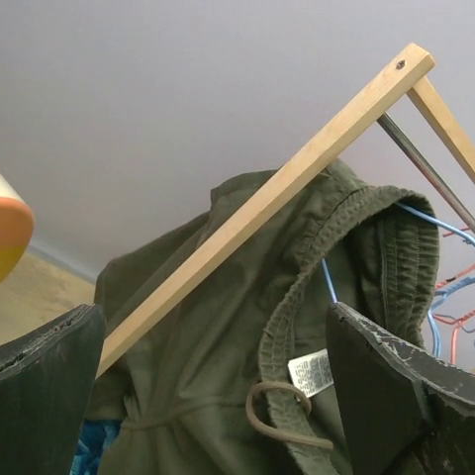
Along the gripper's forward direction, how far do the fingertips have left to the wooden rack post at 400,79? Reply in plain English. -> The approach-axis offset between the TCP and the wooden rack post at 400,79 is 0.202 meters.
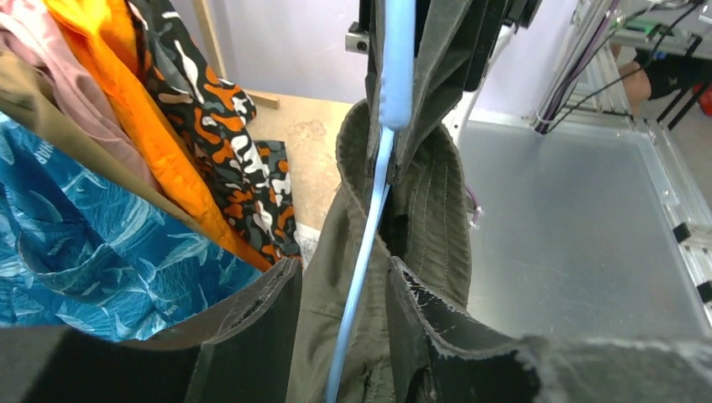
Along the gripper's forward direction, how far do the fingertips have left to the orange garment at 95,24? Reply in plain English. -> The approach-axis offset between the TCP and the orange garment at 95,24 is 0.233 meters.
